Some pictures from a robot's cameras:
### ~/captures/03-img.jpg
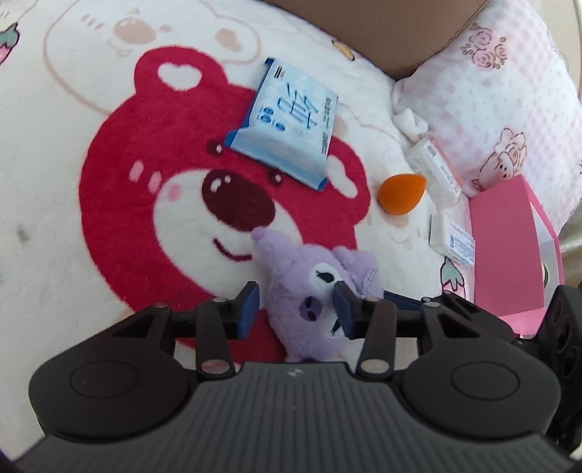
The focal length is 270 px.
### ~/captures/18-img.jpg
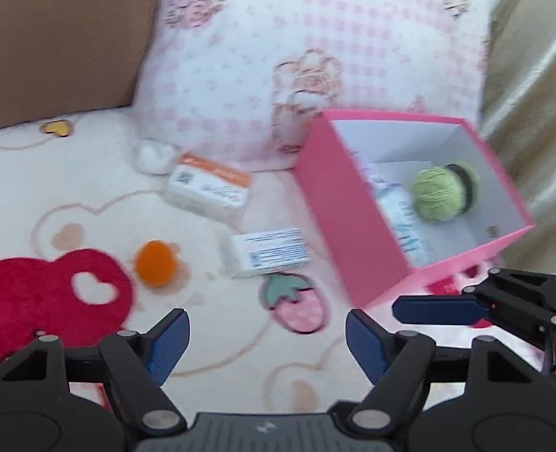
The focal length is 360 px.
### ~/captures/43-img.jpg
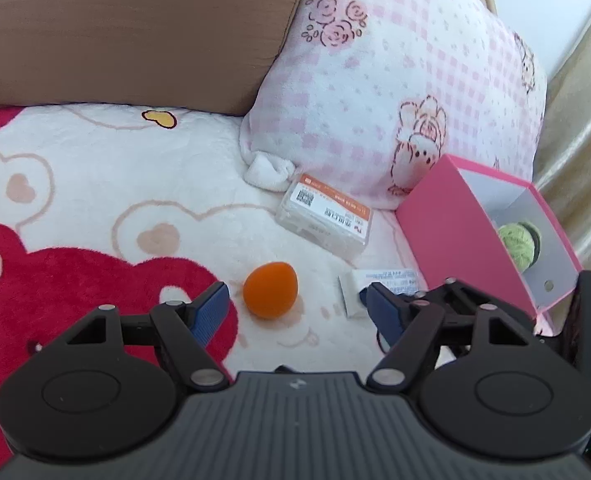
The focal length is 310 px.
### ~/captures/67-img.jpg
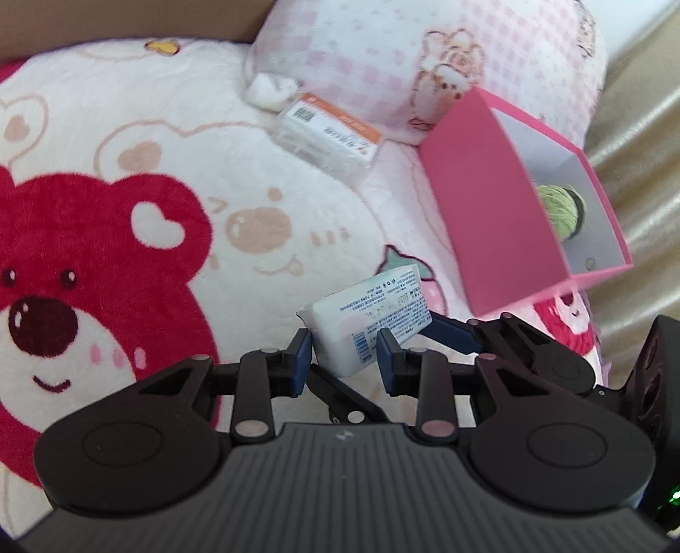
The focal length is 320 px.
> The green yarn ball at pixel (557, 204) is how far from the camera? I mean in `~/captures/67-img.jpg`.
0.343 m
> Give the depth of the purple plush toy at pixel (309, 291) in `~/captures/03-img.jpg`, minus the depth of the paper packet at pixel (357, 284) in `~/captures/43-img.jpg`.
-0.113 m
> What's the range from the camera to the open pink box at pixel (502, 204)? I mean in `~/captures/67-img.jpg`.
0.243 m
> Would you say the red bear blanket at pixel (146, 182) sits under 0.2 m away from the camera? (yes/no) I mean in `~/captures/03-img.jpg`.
Yes
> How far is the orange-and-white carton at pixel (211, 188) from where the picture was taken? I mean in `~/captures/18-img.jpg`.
0.368 m
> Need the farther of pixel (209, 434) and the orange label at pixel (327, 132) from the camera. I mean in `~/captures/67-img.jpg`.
The orange label at pixel (327, 132)
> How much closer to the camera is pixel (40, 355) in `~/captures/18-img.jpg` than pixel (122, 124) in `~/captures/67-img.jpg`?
0.111 m
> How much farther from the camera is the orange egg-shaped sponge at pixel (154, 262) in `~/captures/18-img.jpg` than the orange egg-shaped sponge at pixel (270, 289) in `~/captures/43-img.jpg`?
0.089 m
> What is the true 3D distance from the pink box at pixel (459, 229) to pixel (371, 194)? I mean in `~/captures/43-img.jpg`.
0.115 m
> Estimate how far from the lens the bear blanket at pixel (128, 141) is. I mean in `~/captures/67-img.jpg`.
0.188 m
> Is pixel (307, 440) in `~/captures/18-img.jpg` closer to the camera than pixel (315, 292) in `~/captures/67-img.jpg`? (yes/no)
Yes
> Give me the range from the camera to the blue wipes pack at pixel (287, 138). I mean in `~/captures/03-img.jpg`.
0.190 m
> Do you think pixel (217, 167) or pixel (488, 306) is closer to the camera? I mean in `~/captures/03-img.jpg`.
Pixel (217, 167)
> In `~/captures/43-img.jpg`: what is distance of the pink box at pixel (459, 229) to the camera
0.291 m
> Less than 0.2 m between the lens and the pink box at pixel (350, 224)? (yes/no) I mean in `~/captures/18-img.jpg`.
No
